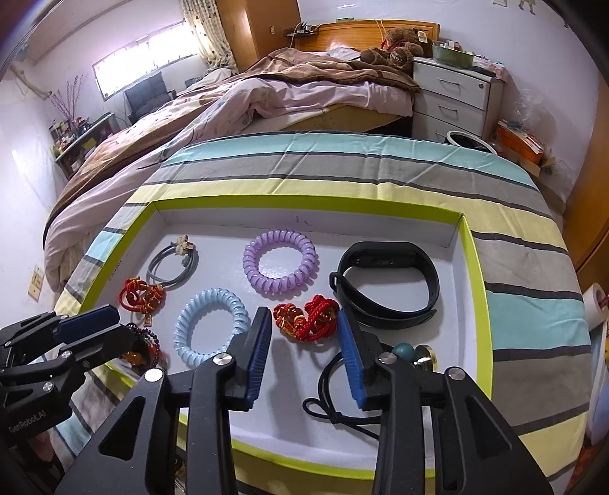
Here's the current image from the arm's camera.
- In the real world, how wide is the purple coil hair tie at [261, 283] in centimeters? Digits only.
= 5
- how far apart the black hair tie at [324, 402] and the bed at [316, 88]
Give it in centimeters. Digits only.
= 96
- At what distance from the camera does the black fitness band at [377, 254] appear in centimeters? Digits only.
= 14
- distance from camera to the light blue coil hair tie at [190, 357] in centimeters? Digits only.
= 12
